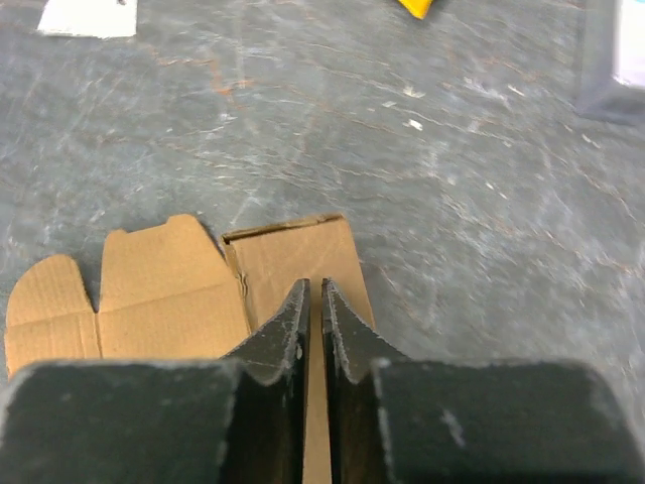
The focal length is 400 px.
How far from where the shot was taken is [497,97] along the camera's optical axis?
27.2cm

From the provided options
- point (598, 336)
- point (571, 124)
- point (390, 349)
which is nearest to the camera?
point (390, 349)

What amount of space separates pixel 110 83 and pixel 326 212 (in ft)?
0.582

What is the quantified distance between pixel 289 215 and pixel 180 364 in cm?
22.3

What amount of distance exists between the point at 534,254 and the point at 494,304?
4.2 cm

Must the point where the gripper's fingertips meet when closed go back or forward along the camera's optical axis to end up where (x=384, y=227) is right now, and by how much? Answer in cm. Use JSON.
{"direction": "forward", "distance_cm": 10.5}

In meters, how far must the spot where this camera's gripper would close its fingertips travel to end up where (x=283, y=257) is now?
0.018

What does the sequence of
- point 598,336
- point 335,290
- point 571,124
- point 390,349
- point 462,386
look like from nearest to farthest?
point 462,386 → point 390,349 → point 335,290 → point 598,336 → point 571,124

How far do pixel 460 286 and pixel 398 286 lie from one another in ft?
0.127

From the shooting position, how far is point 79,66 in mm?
276

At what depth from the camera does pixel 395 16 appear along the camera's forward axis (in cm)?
28.3

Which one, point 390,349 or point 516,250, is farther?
point 516,250

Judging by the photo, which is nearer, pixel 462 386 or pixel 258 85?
pixel 462 386

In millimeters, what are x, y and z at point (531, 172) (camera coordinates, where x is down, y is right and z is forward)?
(-47, 141, 261)

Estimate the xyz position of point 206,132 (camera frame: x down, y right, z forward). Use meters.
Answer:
(-0.075, -0.078, 0.267)

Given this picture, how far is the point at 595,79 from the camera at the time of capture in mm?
255

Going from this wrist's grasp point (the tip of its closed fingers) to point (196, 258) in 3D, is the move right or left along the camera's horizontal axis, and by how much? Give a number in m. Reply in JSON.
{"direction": "left", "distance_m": 0.075}

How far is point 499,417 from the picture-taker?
0.103 ft

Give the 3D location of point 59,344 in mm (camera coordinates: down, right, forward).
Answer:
(62, -158, 237)

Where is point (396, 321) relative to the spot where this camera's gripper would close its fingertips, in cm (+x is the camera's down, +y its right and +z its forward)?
(3.0, 4.9, 9.4)

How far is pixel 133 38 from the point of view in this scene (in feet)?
0.918

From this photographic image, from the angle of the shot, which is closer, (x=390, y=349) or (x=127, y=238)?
(x=390, y=349)

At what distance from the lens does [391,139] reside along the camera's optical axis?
0.872ft

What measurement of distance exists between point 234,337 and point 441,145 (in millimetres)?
184

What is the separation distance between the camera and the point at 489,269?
249 mm

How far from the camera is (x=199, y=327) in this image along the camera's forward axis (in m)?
0.241

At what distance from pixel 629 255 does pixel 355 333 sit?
9.73 inches
